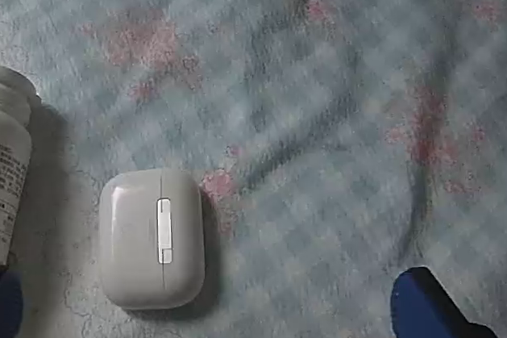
(1) Give your best guess for how wide the white earbud case is. [cm] A rough figure will do.
Solution: 4
